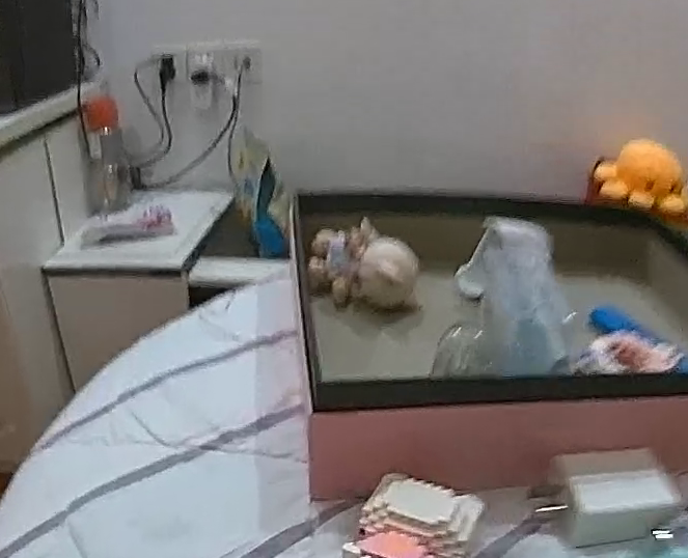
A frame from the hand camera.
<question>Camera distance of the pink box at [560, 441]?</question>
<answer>262 millimeters</answer>
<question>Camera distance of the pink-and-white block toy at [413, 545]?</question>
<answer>215 millimeters</answer>
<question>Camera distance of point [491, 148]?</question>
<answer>1386 millimeters</answer>
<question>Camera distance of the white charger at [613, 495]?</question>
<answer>241 millimeters</answer>
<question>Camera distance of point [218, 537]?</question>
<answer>237 millimeters</answer>
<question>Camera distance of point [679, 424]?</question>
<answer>267 millimeters</answer>
